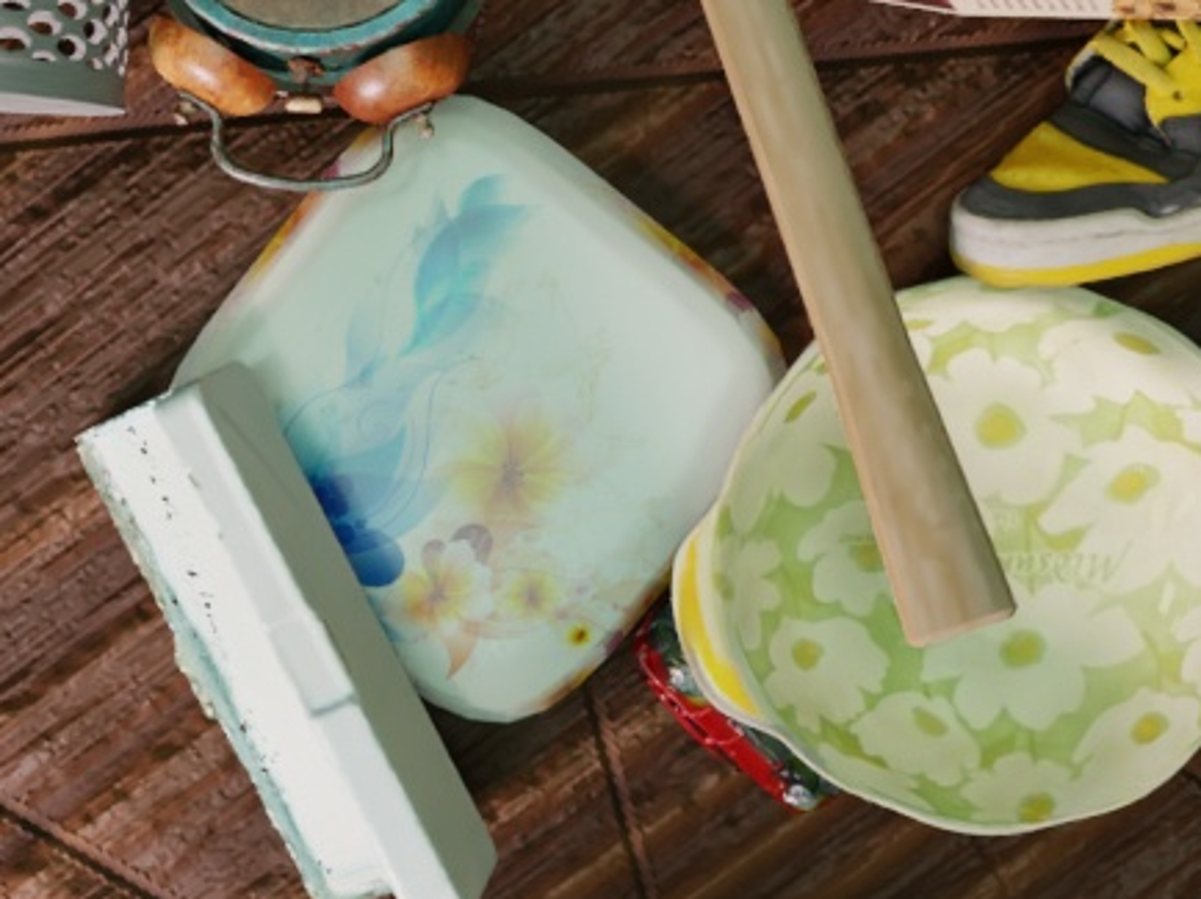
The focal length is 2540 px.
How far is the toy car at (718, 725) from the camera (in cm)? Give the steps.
Opposite edges: (643, 622), (808, 811)
Actual size ≈ 8.8 cm
Apparent size = √((808 − 643)² + (811 − 622)²) = 251 px
Distance = focal length × actual size ÷ apparent size = 2540 × 8.8 ÷ 251 = 89.1 cm
